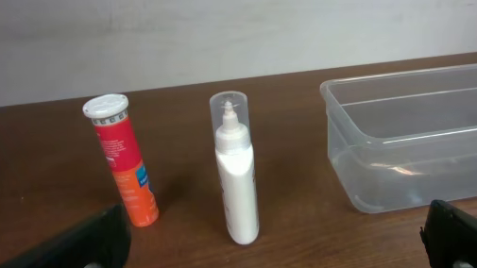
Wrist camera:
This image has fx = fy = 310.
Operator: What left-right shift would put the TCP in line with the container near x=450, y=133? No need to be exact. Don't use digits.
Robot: One hundred fifty millimetres to the right.
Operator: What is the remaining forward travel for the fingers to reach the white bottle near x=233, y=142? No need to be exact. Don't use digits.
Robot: One hundred thirty-three millimetres.
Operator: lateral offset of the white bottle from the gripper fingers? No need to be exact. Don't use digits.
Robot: Thirty-five millimetres to the left.
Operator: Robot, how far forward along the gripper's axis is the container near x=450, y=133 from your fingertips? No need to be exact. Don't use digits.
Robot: One hundred sixty millimetres.
